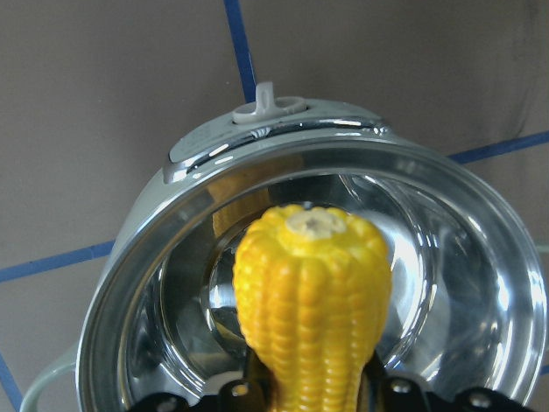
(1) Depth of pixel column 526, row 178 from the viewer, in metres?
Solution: roughly 0.34 metres
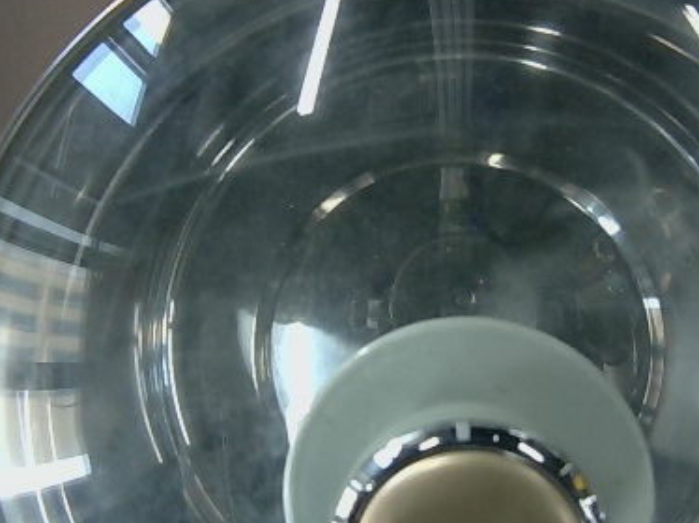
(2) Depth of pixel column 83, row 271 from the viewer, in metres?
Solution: roughly 0.22 metres
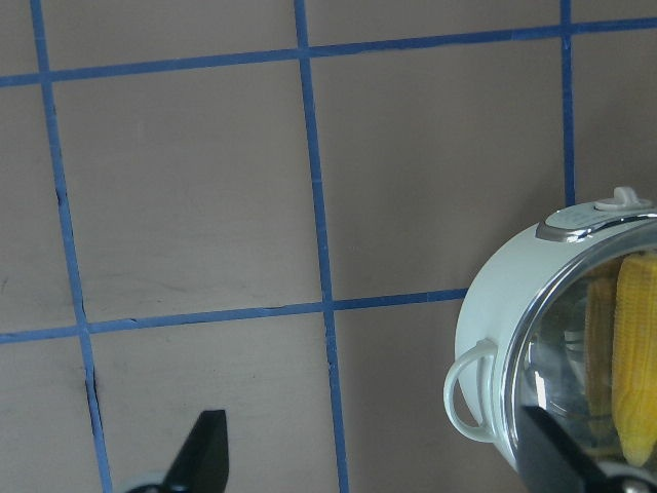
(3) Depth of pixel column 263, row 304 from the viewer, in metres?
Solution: roughly 0.46 metres
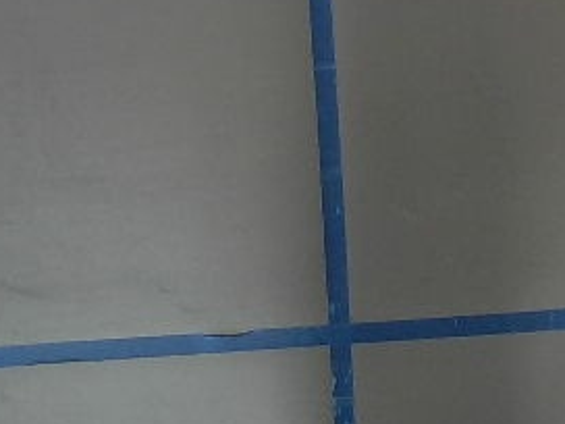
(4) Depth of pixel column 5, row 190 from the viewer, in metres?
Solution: roughly 0.43 metres
